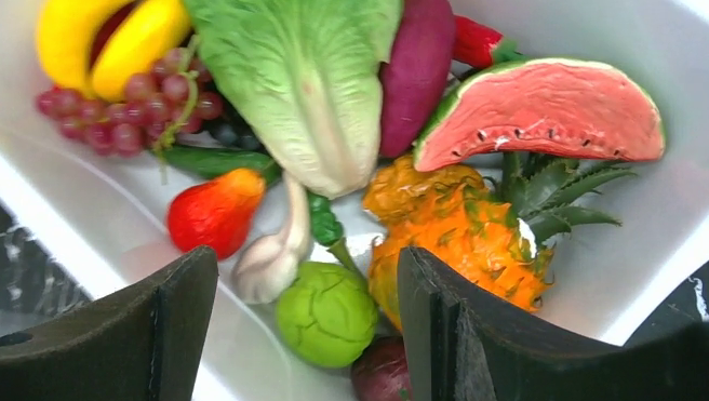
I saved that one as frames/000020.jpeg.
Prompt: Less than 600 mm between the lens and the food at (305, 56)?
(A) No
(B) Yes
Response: (B)

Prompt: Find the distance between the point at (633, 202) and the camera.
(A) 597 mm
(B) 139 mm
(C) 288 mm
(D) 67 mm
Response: (C)

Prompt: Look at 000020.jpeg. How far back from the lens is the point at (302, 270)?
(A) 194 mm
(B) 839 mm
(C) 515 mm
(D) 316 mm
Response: (D)

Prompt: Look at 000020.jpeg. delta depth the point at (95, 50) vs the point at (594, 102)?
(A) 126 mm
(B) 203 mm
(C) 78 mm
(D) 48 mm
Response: (D)

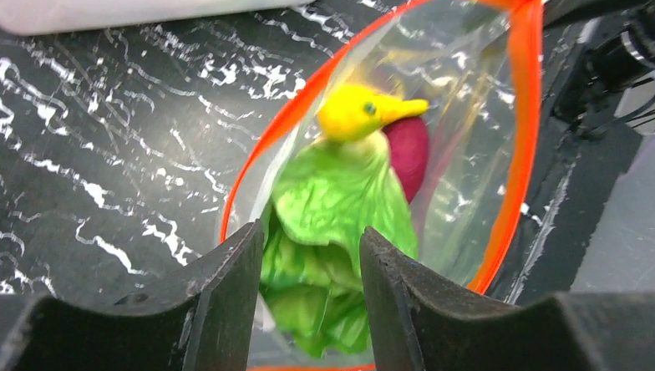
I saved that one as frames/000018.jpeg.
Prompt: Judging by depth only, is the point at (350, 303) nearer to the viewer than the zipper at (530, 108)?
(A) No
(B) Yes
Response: (A)

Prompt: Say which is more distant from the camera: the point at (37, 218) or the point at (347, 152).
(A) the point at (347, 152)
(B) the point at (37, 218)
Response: (B)

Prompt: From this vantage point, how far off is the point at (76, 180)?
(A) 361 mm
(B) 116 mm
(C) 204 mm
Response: (A)

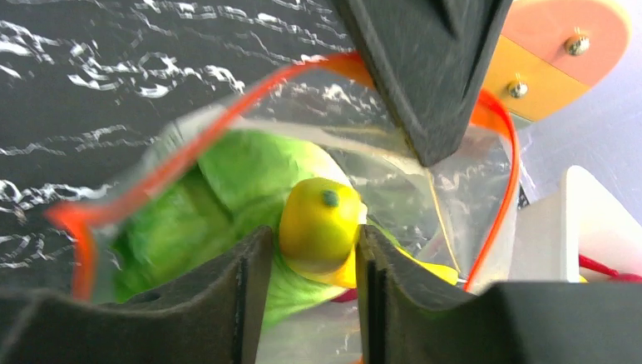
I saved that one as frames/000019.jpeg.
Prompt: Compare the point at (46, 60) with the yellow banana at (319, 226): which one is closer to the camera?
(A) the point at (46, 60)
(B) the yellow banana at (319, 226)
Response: (B)

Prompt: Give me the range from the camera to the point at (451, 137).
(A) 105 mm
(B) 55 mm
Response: (A)

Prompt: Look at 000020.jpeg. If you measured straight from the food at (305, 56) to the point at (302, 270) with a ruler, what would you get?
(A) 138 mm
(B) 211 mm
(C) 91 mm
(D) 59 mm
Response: (A)

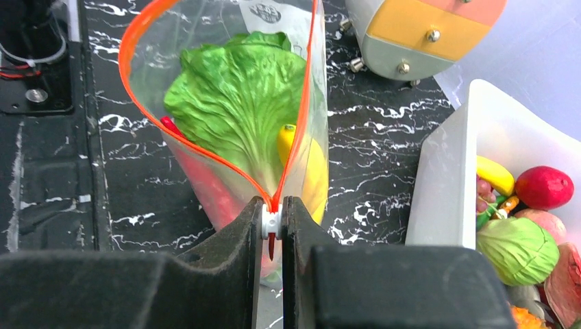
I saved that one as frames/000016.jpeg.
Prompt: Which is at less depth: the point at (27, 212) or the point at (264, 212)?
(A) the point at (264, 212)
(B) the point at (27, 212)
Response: (A)

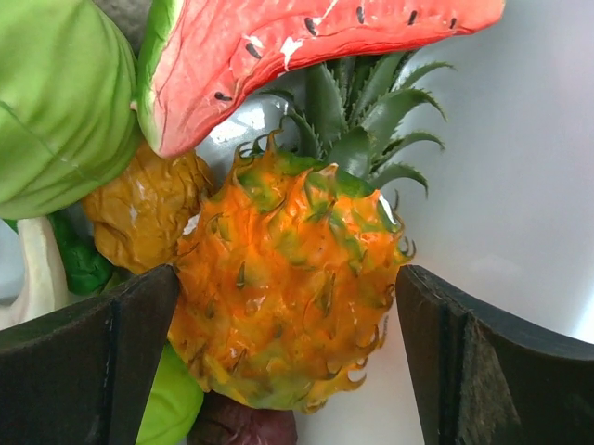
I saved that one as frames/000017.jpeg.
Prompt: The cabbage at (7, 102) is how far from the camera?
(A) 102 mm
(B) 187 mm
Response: (A)

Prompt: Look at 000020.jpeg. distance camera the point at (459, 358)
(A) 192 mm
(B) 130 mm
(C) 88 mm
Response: (C)

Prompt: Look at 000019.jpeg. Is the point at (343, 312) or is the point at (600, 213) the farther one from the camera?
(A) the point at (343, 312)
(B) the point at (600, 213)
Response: (B)

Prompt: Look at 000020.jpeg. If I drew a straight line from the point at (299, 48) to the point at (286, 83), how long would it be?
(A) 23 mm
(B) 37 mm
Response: (A)

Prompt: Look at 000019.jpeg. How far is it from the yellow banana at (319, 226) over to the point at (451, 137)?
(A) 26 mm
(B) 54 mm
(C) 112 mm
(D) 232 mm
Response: (B)

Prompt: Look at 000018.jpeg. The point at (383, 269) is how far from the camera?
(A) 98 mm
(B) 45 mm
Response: (A)

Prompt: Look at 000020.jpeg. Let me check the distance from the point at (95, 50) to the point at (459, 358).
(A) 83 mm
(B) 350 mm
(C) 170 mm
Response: (B)

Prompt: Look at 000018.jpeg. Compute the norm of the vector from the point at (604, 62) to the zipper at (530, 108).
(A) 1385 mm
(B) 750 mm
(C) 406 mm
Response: (C)

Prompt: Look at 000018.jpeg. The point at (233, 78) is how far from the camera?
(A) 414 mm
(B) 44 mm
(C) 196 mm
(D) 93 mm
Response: (A)

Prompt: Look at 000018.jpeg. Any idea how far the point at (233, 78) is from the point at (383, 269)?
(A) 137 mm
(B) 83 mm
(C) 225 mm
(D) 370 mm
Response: (D)

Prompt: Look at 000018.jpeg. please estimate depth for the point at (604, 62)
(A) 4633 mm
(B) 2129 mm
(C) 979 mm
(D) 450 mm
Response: (D)

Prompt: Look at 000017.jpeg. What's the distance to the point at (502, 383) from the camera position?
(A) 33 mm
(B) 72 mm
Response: (B)

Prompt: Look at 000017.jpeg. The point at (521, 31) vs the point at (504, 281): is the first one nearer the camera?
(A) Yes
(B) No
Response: (B)

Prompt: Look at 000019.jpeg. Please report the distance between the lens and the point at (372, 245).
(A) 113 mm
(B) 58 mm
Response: (A)

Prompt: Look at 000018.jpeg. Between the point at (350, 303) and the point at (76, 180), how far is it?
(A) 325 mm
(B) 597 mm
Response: (A)

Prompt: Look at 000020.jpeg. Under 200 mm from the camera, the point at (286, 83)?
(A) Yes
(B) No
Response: (B)

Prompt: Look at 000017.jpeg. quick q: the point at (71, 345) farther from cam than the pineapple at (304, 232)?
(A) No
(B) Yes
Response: (A)

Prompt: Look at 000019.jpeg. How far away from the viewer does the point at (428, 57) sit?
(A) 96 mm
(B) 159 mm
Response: (A)

